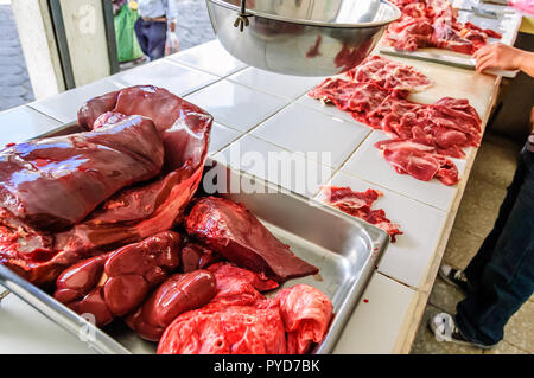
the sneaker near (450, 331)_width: 0.09 metres.
